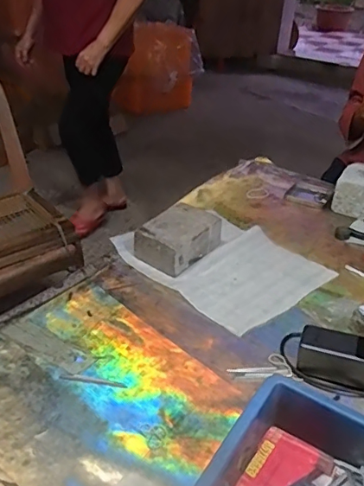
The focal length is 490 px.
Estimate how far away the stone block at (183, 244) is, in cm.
92.9
